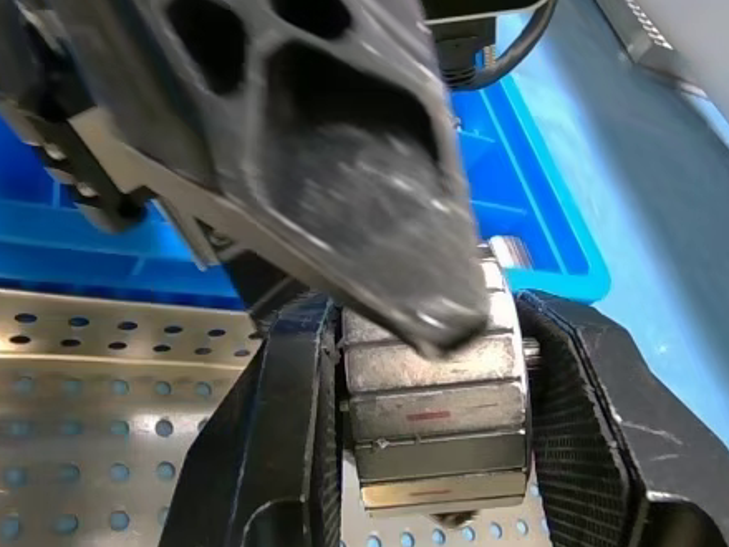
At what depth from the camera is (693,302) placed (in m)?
0.458

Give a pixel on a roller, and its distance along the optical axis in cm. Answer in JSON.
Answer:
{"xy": [433, 406], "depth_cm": 8.0}

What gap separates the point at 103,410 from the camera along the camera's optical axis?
0.715 ft

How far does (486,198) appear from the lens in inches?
14.05

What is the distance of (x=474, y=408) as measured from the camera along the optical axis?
0.261 feet

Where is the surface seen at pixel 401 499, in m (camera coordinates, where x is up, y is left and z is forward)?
(-0.029, -0.005, 0.087)

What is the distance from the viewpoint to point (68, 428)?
21.0cm

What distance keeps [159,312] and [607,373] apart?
0.541 ft

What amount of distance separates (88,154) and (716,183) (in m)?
0.613

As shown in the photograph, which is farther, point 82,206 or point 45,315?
point 45,315

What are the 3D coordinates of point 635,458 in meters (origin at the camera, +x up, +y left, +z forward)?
(-0.017, -0.025, 0.062)

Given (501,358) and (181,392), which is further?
(181,392)

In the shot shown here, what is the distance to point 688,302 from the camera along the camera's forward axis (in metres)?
0.456

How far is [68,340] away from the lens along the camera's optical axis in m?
0.213

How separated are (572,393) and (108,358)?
0.619 ft

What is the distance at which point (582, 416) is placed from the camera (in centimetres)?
7.1

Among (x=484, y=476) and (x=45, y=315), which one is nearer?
(x=484, y=476)
